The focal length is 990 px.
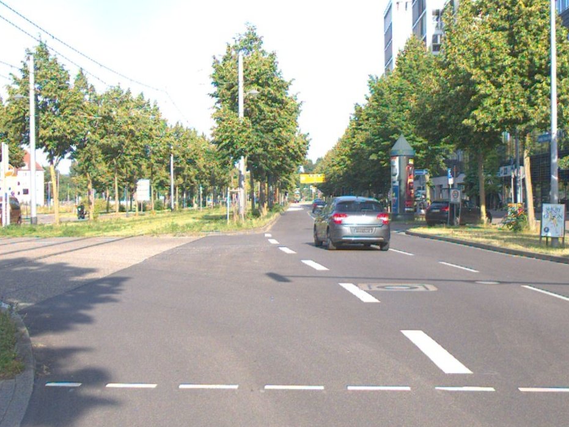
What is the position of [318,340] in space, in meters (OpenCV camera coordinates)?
(0.36, 1.27, 10.45)

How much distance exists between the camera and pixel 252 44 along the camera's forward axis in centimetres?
5869

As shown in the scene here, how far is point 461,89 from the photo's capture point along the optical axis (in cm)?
3685

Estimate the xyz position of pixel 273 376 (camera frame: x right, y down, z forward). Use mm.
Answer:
(-91, 1327, 8454)

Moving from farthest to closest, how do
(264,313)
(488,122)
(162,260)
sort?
(488,122)
(162,260)
(264,313)

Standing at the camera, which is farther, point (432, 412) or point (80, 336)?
point (80, 336)

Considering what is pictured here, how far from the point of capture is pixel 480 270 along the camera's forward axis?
67.6 feet

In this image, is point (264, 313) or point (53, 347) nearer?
point (53, 347)

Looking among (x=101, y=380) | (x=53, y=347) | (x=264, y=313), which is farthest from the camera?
(x=264, y=313)

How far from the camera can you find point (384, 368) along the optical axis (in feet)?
29.2

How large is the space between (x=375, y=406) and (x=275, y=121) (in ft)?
166

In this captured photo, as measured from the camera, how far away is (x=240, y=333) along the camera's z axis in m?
11.2

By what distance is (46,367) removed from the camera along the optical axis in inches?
348

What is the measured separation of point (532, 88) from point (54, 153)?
3129 centimetres

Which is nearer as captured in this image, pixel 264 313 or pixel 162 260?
pixel 264 313

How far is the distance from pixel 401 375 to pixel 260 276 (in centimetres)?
1034

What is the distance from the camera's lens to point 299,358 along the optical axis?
950 centimetres

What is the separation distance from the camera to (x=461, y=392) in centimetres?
774

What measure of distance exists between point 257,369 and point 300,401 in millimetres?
1319

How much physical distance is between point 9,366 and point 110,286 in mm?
8448

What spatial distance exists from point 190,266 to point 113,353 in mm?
11632

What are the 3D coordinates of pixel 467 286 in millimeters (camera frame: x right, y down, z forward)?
(3186, 1210, 17210)

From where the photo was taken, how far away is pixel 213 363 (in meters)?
9.16
